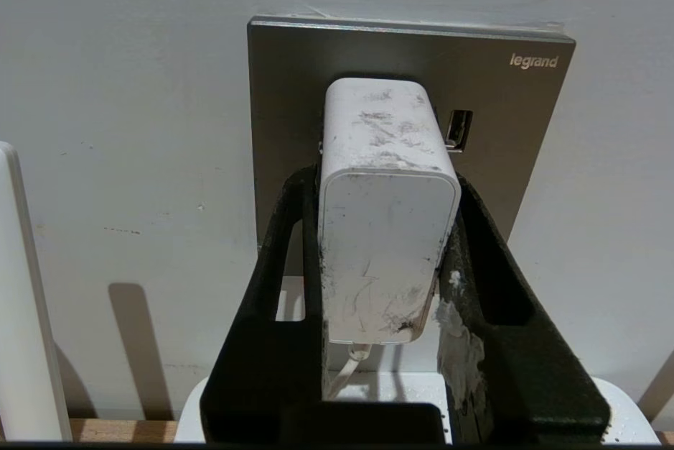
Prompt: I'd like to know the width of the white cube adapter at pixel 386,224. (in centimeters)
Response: 3.0 centimeters

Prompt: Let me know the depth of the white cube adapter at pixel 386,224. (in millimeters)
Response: 103 millimeters

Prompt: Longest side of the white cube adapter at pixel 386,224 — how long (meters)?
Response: 0.072 meters

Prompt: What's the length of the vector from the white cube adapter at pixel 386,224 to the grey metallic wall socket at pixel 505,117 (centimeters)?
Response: 6.4 centimeters

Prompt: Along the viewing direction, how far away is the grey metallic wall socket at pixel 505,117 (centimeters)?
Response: 14.3 centimeters

